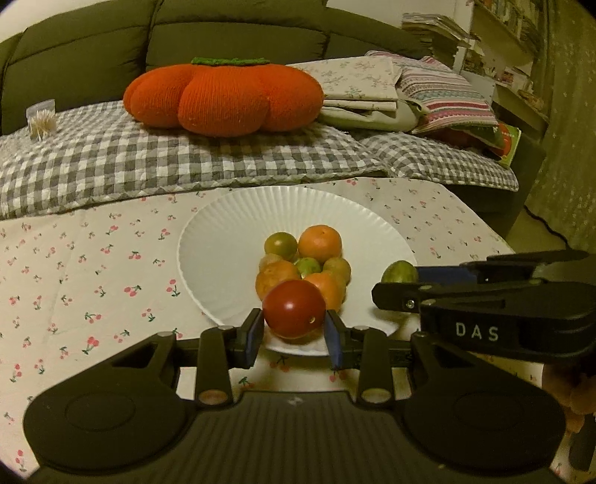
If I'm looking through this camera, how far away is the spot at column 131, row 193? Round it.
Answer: 31 centimetres
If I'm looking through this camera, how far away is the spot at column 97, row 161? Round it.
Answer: 30 centimetres
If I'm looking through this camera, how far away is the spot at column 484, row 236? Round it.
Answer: 37 centimetres
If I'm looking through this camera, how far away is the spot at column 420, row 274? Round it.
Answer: 19 centimetres
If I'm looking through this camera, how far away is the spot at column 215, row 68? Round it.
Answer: 34 centimetres
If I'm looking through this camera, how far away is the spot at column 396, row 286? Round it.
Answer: 16 centimetres
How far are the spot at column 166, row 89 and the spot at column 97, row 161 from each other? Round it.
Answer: 14 centimetres
